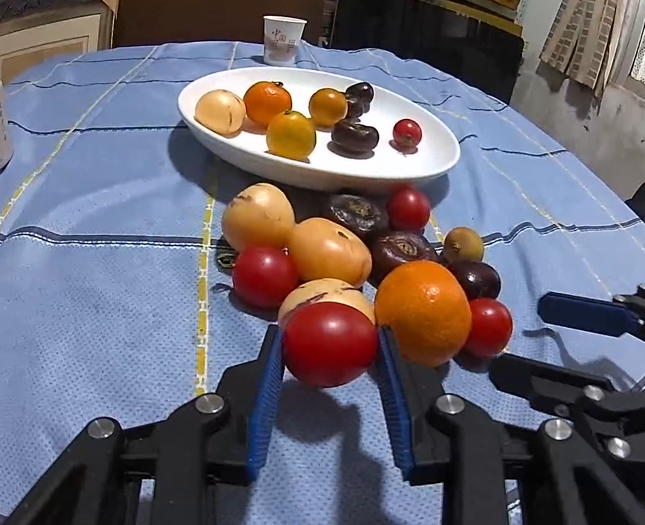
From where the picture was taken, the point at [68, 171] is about 9.0 inches away.
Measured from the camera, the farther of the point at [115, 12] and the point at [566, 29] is the point at [566, 29].
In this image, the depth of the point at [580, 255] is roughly 10.6 inches.
